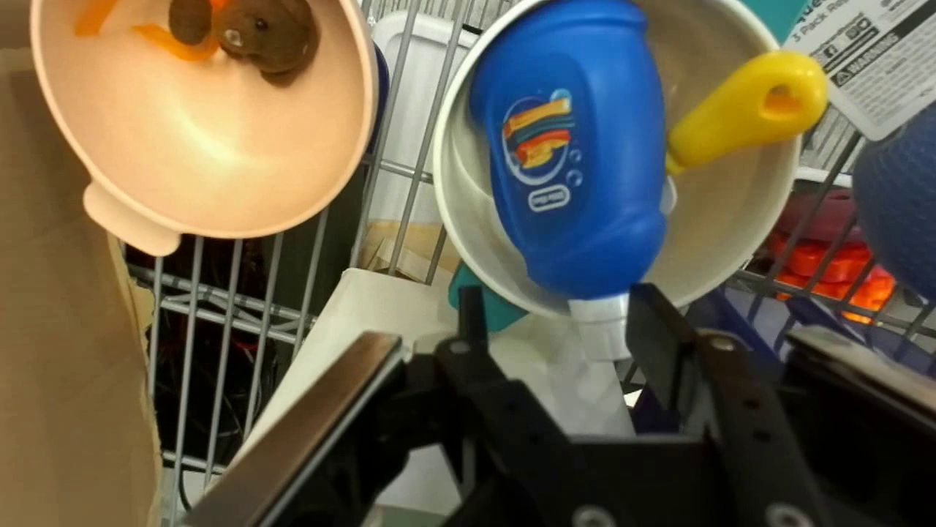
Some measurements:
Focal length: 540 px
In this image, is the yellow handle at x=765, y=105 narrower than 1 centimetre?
No.
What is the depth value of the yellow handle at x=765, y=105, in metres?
0.164 metres or so.
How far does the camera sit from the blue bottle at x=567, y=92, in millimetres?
It's 176 millimetres away.
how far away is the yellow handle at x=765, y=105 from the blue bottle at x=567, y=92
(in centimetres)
Straight line: 6.0 centimetres.
